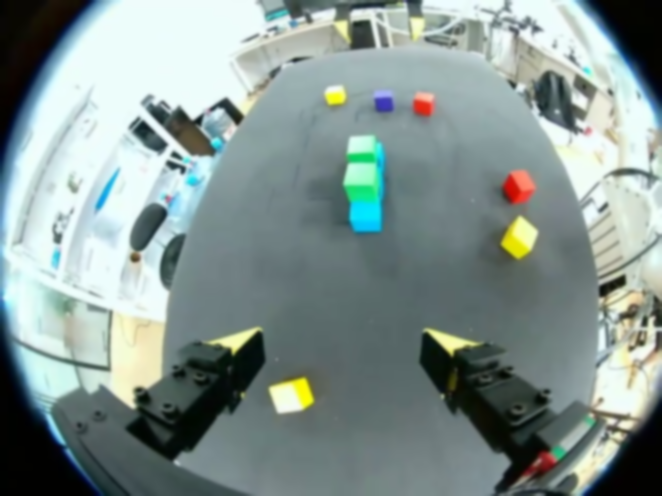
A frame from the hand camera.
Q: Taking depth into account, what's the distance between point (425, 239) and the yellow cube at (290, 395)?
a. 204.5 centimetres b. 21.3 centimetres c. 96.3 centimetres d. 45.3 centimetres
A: b. 21.3 centimetres
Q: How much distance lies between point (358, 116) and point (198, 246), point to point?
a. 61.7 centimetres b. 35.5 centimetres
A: b. 35.5 centimetres
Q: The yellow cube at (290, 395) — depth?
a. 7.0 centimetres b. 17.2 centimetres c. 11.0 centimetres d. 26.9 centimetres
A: b. 17.2 centimetres
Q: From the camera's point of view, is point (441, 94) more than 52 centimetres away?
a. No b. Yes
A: a. No
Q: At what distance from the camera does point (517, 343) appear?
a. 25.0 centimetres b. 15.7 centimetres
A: b. 15.7 centimetres
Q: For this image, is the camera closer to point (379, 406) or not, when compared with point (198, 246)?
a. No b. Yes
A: b. Yes
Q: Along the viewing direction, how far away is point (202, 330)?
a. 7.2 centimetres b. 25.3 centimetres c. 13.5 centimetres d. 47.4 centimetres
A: b. 25.3 centimetres
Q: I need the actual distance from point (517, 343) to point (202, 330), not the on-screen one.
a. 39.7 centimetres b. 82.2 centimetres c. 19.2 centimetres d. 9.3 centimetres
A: a. 39.7 centimetres
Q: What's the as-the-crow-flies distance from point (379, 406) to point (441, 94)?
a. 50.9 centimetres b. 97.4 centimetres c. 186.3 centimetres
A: a. 50.9 centimetres
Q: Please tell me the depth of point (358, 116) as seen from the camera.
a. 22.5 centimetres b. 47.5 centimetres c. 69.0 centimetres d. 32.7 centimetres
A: d. 32.7 centimetres
